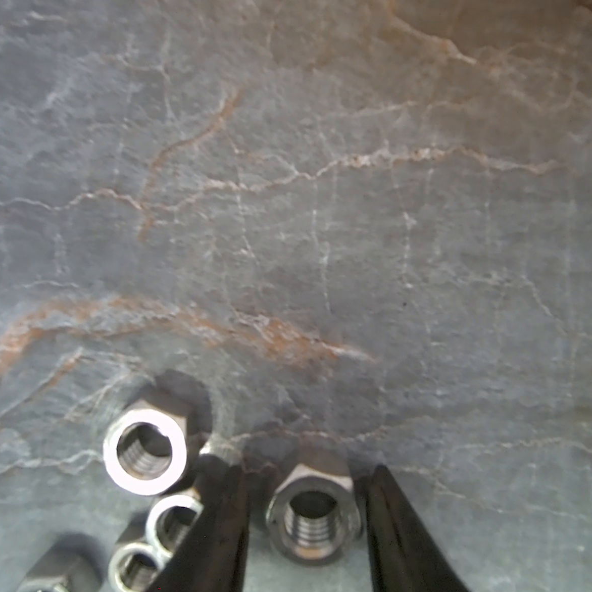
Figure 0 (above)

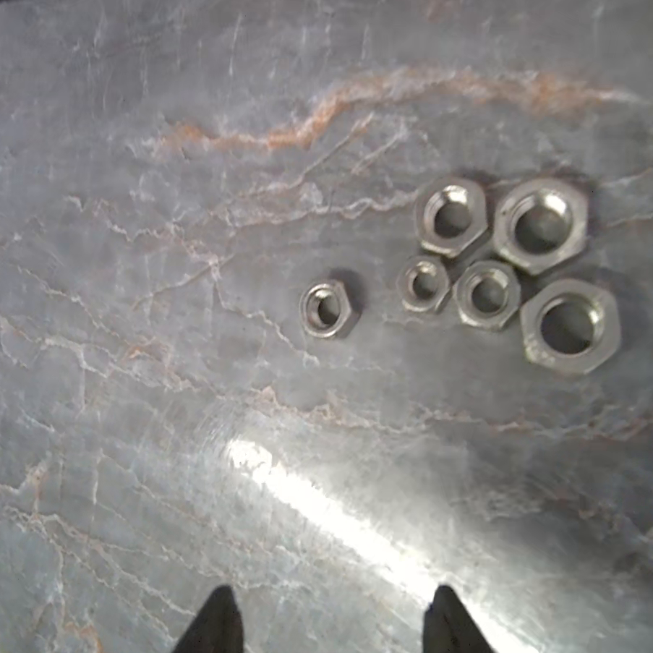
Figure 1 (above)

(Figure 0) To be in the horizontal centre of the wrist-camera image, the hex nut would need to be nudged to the right.
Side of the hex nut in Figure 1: right.
